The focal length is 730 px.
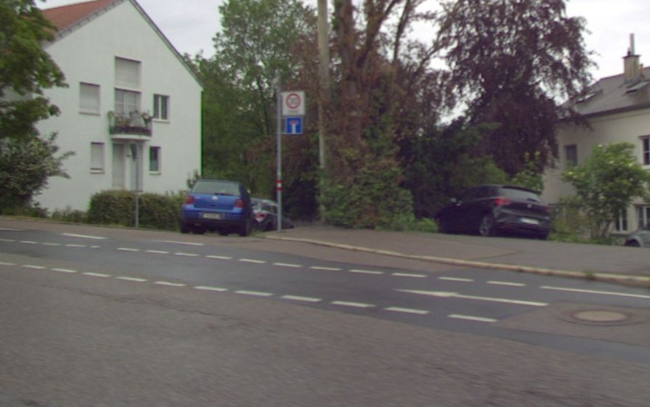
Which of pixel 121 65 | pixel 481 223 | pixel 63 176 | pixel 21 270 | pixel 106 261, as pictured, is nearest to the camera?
pixel 21 270

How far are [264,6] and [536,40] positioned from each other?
77.6 ft

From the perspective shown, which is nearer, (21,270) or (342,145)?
(21,270)

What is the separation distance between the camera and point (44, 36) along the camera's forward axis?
29.0 metres

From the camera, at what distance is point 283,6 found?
162ft

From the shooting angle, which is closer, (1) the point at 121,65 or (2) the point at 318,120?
(2) the point at 318,120

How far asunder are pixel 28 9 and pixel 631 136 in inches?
962

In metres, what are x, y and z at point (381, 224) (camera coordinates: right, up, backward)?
(1.43, -0.51, -18.11)

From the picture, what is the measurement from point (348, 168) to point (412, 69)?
15.1 feet

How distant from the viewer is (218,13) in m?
48.6

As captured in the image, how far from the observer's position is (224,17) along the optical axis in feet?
156

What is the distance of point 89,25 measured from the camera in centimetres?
3551

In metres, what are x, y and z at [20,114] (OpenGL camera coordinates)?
(-10.86, 3.19, -27.92)

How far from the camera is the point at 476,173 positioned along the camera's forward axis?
22603 mm

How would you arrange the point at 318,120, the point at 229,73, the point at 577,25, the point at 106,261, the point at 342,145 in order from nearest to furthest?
the point at 106,261 → the point at 342,145 → the point at 318,120 → the point at 577,25 → the point at 229,73

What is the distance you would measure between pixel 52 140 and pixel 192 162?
43.4ft

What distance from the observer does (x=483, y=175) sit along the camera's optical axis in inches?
946

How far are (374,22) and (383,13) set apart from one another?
372mm

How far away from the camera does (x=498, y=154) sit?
89.4 ft

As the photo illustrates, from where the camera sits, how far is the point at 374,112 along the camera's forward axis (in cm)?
1874

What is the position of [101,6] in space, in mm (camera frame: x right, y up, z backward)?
(-11131, 9697, -37993)

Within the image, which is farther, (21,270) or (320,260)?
(320,260)

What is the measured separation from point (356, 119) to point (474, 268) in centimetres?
872
